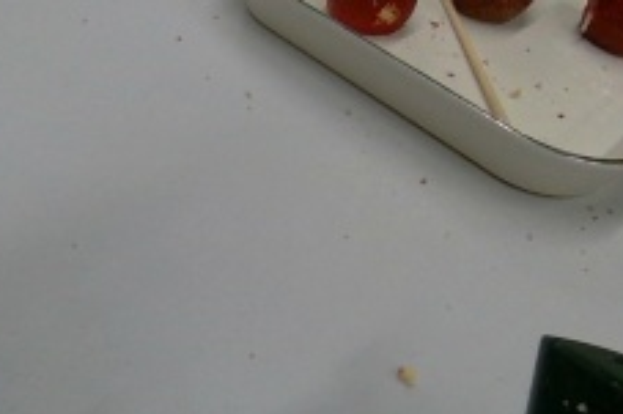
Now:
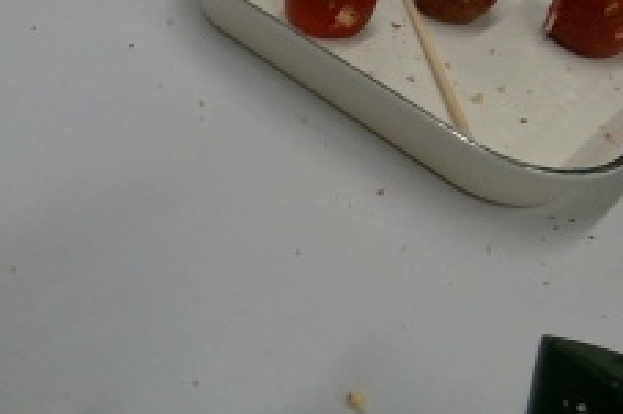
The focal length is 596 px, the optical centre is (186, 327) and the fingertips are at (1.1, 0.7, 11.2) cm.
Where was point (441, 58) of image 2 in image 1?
[479, 55]
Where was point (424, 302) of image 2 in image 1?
[466, 286]
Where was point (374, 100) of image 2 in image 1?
[416, 93]
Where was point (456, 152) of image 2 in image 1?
[498, 142]
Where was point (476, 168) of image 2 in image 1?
[517, 160]
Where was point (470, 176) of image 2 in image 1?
[511, 168]
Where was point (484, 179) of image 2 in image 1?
[525, 171]
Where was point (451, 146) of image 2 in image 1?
[493, 137]
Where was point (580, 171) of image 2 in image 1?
[619, 161]
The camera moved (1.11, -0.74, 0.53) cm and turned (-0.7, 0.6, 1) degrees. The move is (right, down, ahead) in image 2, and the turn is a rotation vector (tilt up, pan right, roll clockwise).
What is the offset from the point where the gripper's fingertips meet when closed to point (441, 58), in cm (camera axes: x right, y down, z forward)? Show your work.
Match in image 1: (479, 55)
Lens distortion: small
With the camera's turn undone = (479, 55) rotated by (0.7, -0.6, -1) degrees = (468, 43)
Disparity in x = 468 - 441 = 27 px
Pixels from centre = 468 - 186 = 282 px
Depth = (focal length · move right - pixels from centre · move ahead) / disparity = (596 · 1.11 - 282 · 0.53) / 27 = (661.56 - 149.46) / 27 = 512.1 / 27 = 19.0 cm
Right of the camera = (x - centre x) · depth / focal length = (441 - 186) · 19.0 / 596 = 8.1 cm
Down from the camera = (y - centre y) · depth / focal length = (58 - 327) · 19.0 / 596 = -8.6 cm
From the fingertips = (right, down, depth) - fingertips = (8.1, -8.6, 19.0) - (1.1, 0.7, 11.2) = (7.0, -9.3, 7.8) cm
Between the fingers? no
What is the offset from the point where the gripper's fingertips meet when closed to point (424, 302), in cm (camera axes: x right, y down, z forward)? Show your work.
Match in image 1: (466, 286)
Lens distortion: small
With the camera's turn undone = (466, 286) rotated by (0.7, -0.6, -1) degrees = (458, 274)
Disparity in x = 458 - 424 = 34 px
Pixels from centre = 458 - 186 = 272 px
Depth = (focal length · move right - pixels from centre · move ahead) / disparity = (596 · 1.11 - 272 · 0.53) / 34 = (661.56 - 144.16) / 34 = 517.4 / 34 = 15.2 cm
Right of the camera = (x - centre x) · depth / focal length = (424 - 186) · 15.2 / 596 = 6.1 cm
Down from the camera = (y - centre y) · depth / focal length = (302 - 327) · 15.2 / 596 = -0.6 cm
From the fingertips = (right, down, depth) - fingertips = (6.1, -0.6, 15.2) - (1.1, 0.7, 11.2) = (5.0, -1.3, 4.0) cm
Between the fingers? no
